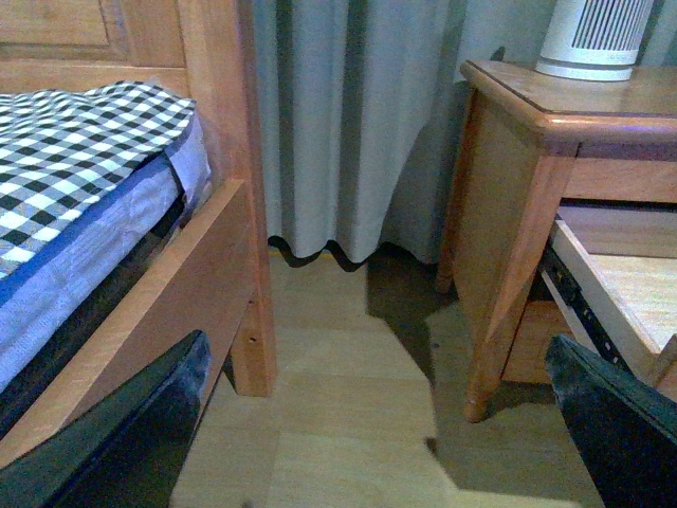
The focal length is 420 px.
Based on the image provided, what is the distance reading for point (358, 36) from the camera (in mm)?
764

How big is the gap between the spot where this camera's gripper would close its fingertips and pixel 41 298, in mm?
212

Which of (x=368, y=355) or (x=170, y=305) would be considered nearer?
(x=170, y=305)

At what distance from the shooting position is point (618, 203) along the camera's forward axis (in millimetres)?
473

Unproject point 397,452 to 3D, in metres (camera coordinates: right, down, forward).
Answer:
(0.088, 0.285, 0.624)

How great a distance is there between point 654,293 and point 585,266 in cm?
7.4

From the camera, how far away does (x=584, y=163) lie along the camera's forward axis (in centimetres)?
44.3

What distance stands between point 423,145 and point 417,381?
47.8cm

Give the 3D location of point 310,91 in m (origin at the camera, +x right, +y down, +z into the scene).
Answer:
(-0.053, -0.323, 0.807)

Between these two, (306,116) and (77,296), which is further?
(306,116)

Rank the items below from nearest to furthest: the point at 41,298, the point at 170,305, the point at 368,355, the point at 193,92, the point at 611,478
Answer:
1. the point at 611,478
2. the point at 41,298
3. the point at 170,305
4. the point at 193,92
5. the point at 368,355

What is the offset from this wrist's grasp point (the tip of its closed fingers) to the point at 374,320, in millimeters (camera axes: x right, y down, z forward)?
(67, 103, 776)

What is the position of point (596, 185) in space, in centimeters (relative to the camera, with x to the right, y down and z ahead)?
(28.1, -8.1, 45.6)

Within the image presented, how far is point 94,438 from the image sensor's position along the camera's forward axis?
6.6 centimetres

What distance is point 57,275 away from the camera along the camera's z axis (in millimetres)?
241

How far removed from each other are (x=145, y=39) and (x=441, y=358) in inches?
26.37

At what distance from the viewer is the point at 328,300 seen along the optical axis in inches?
36.76

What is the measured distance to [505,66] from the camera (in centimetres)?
66.9

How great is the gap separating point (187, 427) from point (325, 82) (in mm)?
813

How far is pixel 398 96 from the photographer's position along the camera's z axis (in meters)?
0.832

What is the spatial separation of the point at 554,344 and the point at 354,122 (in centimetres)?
81.0

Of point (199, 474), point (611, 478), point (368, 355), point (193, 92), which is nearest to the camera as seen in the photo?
point (611, 478)

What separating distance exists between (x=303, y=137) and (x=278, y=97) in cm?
9.1

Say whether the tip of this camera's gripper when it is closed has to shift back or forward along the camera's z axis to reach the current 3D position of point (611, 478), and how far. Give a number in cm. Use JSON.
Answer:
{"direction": "back", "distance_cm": 2.1}

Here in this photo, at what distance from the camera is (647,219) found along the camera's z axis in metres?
0.458

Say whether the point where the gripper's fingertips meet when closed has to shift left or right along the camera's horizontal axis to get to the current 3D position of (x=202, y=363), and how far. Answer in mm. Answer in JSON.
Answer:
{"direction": "left", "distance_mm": 41}

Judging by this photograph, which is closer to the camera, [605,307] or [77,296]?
[77,296]
